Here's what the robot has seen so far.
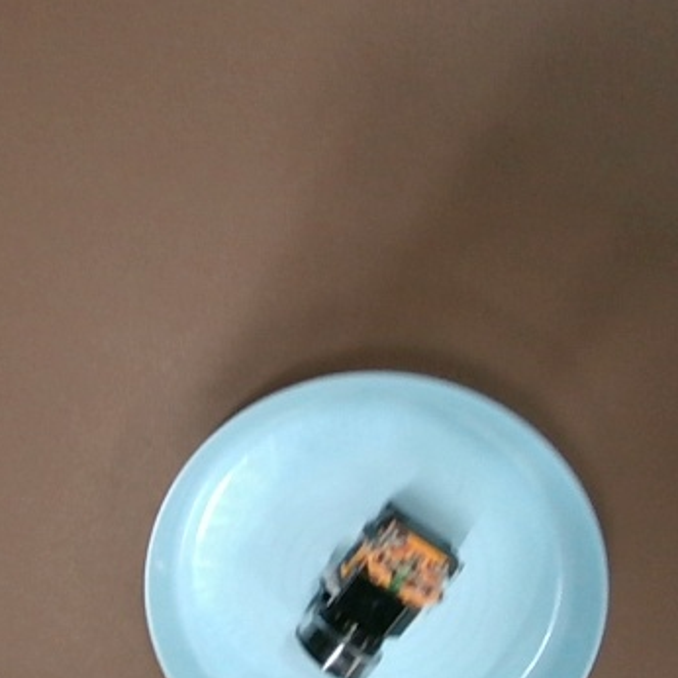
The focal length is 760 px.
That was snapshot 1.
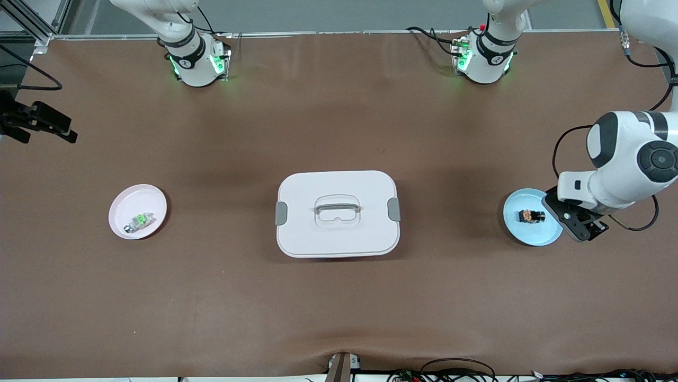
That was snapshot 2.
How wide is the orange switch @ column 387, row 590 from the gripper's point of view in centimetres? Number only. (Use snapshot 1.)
3.6
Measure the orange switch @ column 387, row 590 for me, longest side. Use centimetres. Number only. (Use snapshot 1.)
6.5
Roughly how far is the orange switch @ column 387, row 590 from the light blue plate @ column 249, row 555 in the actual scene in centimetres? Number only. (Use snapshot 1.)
6.2
